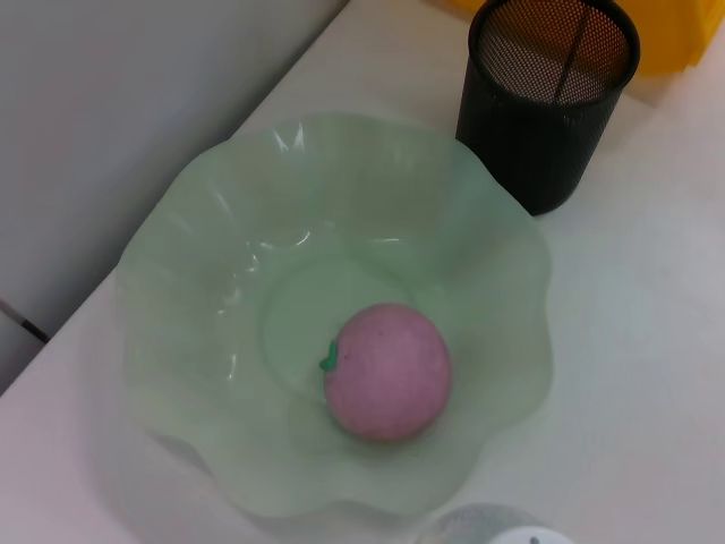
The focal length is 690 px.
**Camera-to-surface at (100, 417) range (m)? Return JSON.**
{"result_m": 0.376}

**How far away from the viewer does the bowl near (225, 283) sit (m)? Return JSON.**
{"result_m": 0.397}

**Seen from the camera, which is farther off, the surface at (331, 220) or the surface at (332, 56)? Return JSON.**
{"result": "surface at (332, 56)"}

